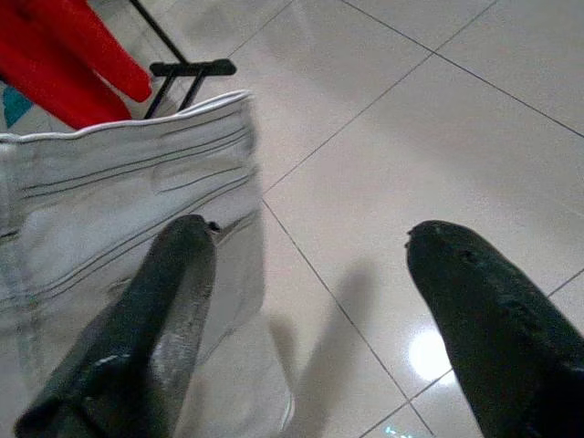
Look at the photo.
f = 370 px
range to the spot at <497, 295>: 0.066 metres
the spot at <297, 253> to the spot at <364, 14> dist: 0.706 metres
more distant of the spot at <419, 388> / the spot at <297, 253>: the spot at <297, 253>
